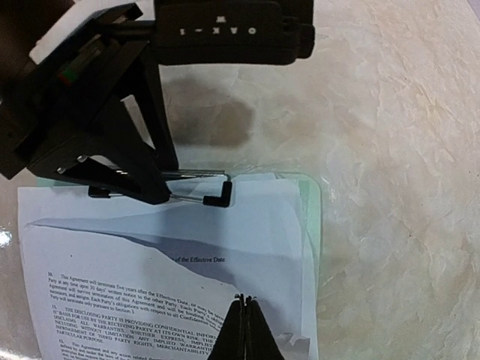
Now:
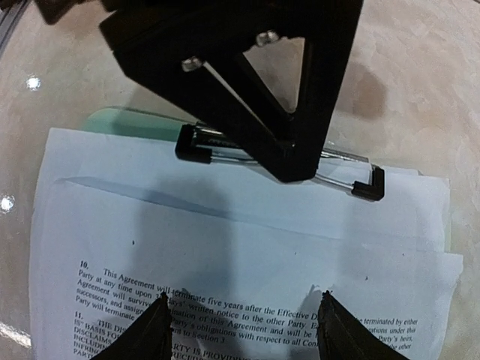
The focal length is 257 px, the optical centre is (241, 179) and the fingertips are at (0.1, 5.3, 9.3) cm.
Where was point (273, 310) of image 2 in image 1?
[153, 293]
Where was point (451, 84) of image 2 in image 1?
[327, 85]
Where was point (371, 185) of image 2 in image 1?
[220, 196]
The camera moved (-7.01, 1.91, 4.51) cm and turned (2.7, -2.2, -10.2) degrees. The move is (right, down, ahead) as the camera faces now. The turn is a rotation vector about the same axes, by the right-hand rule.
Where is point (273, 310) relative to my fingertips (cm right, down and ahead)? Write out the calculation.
Same point in image 1: (153, 293)
Lens distortion: too large to triangulate
Depth: about 9.8 cm
Right of the camera: about 1.4 cm
Down from the camera: about 5.5 cm
Offset = (right, down, depth) - fingertips = (1.4, 5.5, 9.8) - (0.1, 5.3, 9.3) = (1.3, 0.2, 0.5) cm
If I closed now, would that point be between the fingertips? yes
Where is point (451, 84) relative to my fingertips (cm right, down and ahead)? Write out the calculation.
Same point in image 1: (327, 85)
Lens distortion: too large to triangulate
Depth: about 13.4 cm
Right of the camera: about 15.3 cm
Down from the camera: about -6.9 cm
Offset = (right, down, depth) - fingertips = (15.3, -6.9, 13.4) - (0.1, 5.3, 9.3) = (15.2, -12.2, 4.1) cm
If I closed now, would that point be between the fingertips? no
